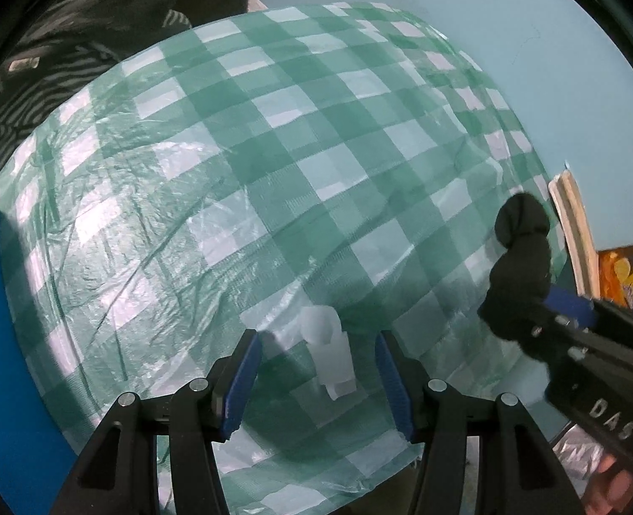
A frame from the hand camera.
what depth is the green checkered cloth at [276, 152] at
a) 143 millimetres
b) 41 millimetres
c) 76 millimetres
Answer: a) 143 millimetres
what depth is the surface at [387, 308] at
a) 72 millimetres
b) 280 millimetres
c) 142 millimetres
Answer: c) 142 millimetres
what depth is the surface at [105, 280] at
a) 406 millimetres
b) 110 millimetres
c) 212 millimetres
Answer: b) 110 millimetres
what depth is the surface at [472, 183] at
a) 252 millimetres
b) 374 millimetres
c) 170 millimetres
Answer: c) 170 millimetres
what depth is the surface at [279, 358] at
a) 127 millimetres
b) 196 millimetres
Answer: a) 127 millimetres
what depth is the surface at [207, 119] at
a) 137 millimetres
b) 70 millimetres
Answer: a) 137 millimetres
